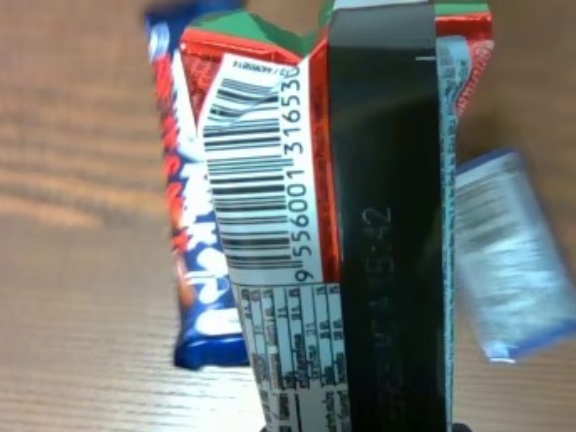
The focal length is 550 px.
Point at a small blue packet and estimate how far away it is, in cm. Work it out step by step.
Location: (519, 292)
Edges: (465, 165), (540, 347)
Size in the image = √((540 − 465)² + (347 − 165)²) = 197 px
Physical size ≈ 7.6 cm
Depth = focal length × physical size / size in the image = 550 × 7.6 / 197 = 21.2 cm
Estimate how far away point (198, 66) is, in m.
0.07
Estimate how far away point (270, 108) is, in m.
0.06
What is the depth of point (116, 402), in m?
0.24
